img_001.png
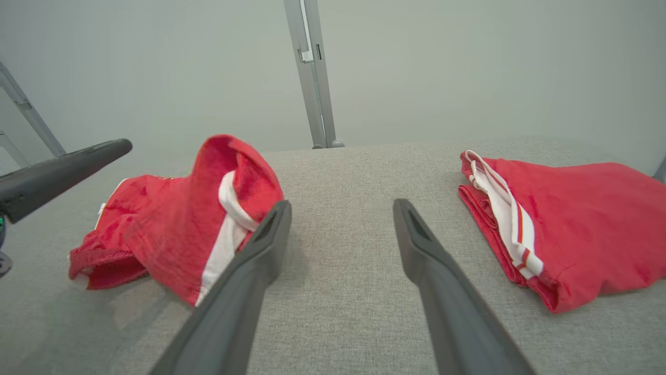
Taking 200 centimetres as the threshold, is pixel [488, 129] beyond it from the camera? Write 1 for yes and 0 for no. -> 0
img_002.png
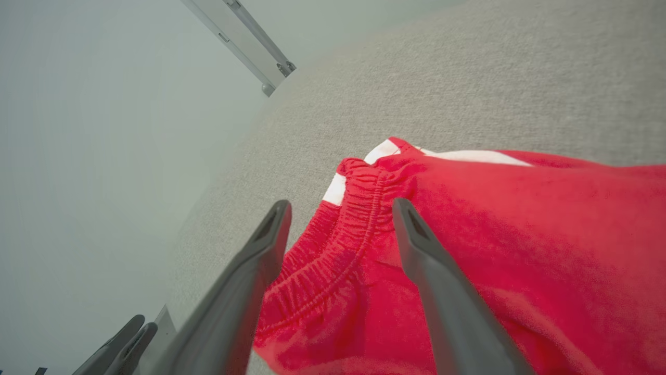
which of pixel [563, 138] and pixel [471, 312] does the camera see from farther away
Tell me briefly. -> Pixel [563, 138] lies farther out.
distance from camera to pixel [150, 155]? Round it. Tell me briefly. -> Looks like 59 centimetres.
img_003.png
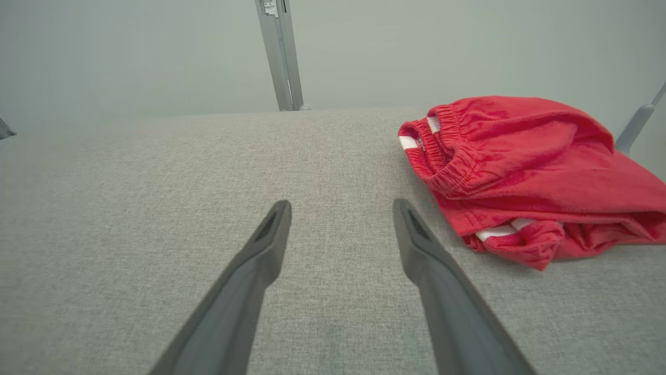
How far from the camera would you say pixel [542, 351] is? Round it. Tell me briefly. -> I'd say 14 centimetres.
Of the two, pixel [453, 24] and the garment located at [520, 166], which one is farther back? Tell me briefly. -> Pixel [453, 24] is farther.
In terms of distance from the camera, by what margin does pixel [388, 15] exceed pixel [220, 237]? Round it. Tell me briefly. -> Depth difference is 33 centimetres.
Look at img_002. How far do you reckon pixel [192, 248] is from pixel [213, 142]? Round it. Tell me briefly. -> Best guess: 42 centimetres.
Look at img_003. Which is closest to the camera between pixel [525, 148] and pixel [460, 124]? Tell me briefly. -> Pixel [525, 148] is nearer.
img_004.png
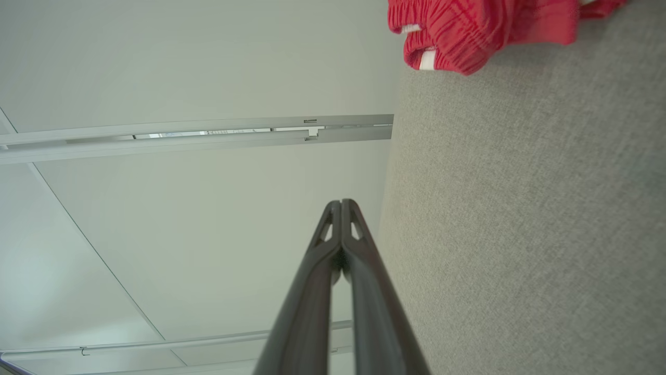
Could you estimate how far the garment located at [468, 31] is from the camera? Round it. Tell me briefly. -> Estimated at 12 centimetres.
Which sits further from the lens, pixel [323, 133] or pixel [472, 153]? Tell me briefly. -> Pixel [323, 133] is the farther one.
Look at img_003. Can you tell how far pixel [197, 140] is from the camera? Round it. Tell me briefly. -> Approximately 33 centimetres.
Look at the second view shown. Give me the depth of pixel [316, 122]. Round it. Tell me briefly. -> I'd say 31 centimetres.
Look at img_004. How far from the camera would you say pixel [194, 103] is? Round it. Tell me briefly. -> Estimated at 61 centimetres.
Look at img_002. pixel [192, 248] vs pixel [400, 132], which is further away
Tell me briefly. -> Pixel [192, 248] is the more distant one.
